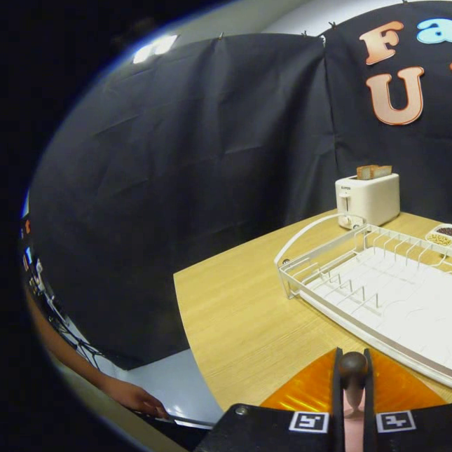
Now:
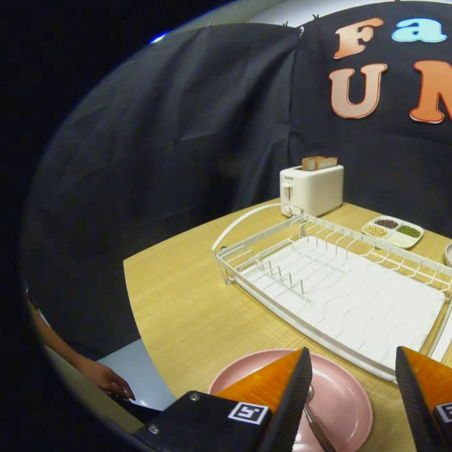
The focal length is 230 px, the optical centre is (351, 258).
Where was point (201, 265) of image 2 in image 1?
[259, 279]
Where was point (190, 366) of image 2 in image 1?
[250, 385]
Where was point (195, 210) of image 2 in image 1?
[246, 224]
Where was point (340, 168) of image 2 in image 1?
[396, 176]
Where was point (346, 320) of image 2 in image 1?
[426, 334]
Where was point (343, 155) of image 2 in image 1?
[394, 163]
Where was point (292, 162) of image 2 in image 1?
[342, 172]
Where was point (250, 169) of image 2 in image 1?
[299, 182]
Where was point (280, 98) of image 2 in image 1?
[321, 109]
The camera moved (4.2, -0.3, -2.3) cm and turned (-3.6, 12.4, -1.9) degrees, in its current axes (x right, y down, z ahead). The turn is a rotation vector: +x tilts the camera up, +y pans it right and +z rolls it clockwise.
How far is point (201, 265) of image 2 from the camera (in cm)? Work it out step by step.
In image 1: (259, 279)
Lens distortion: too large to triangulate
Depth ≈ 42.5 cm
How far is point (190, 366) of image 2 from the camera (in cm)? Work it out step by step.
In image 1: (250, 385)
Lens distortion: too large to triangulate
Depth ≈ 22.4 cm
